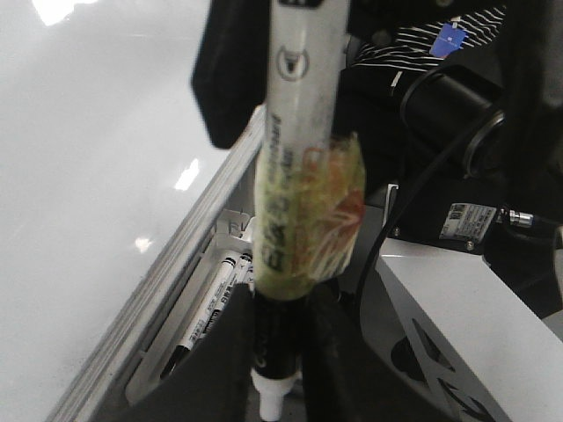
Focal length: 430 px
Order point (541, 153) and point (353, 395) by distance to the camera: which is closest?
point (353, 395)
Seen from the camera, which is farther off, point (502, 409) or point (8, 241)?
point (502, 409)
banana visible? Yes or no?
No
I'd like the distance from the camera to the white marker located at (299, 133). In cm, please. No need to be exact. Write absent for anything that's not in the picture.
9
